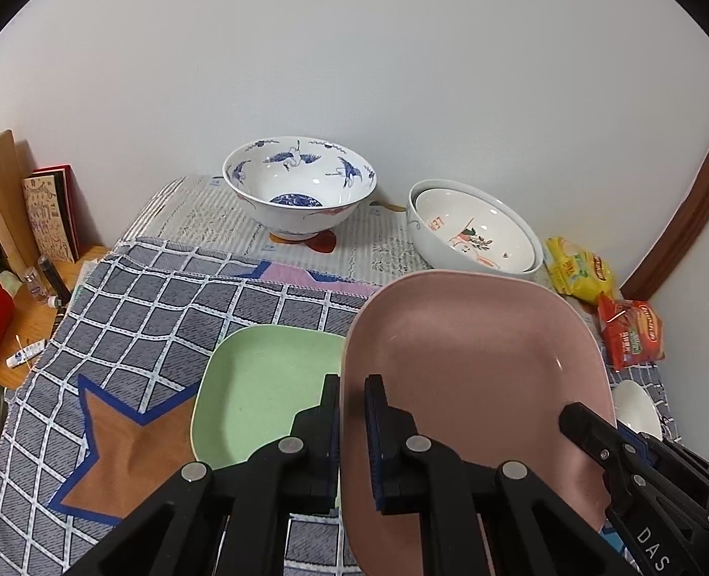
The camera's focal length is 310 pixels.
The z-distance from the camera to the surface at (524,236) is 0.402 metres.
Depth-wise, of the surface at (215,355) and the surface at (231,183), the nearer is the surface at (215,355).
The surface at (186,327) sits 0.246 metres from the camera.
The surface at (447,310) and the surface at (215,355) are 0.177 metres apart.
